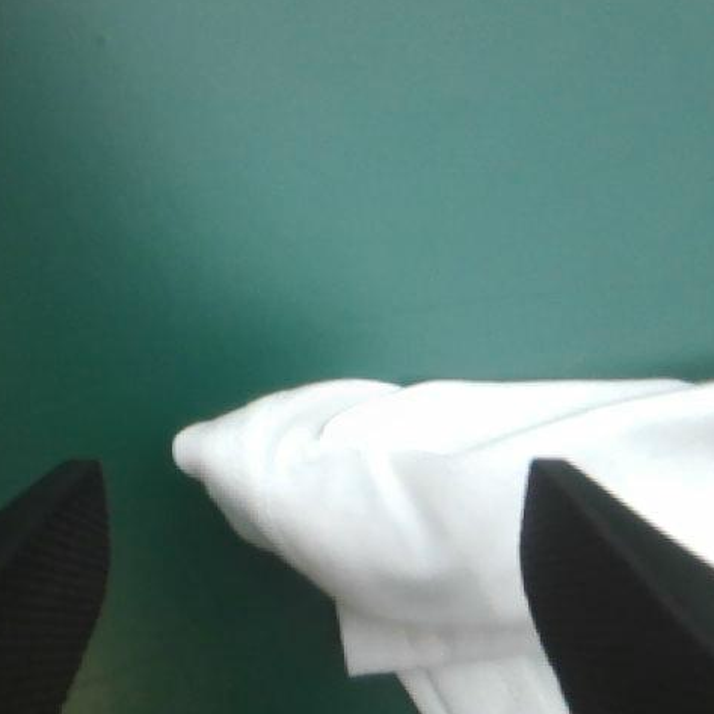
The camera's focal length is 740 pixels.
**Question:** What's the depth to the T-shirt at (622, 474)?
a) 11.4 cm
b) 17.2 cm
**Answer:** b

**Question:** For alignment with the T-shirt at (622, 474), what lateral step should the arm take?
a) 6.9 cm to the right
b) 6.9 cm to the left
**Answer:** a

